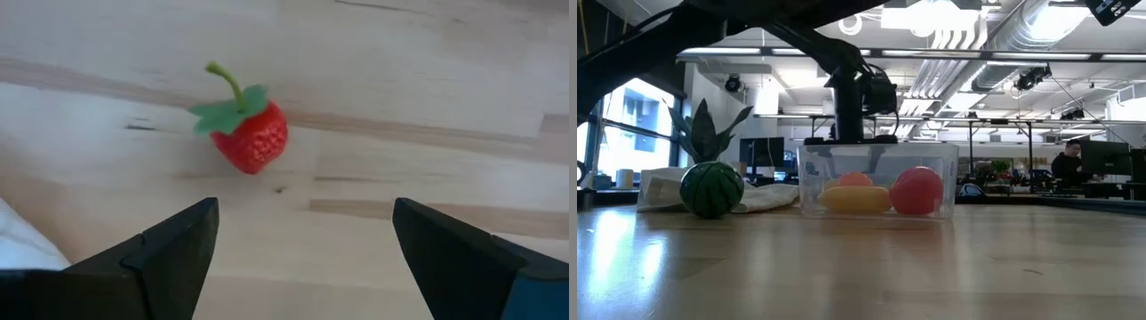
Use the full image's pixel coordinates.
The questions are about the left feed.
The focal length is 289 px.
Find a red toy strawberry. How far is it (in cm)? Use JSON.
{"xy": [252, 138], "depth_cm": 12.0}
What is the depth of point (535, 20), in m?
0.143
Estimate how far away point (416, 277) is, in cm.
9.4
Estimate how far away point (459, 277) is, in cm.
7.4
